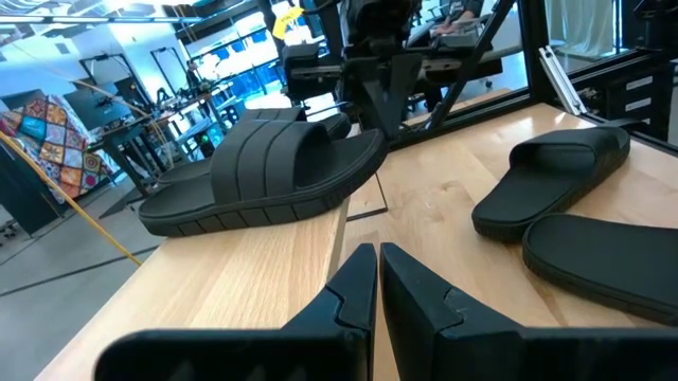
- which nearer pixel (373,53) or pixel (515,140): pixel (373,53)
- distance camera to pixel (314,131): 317 mm
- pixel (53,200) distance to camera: 4871 mm
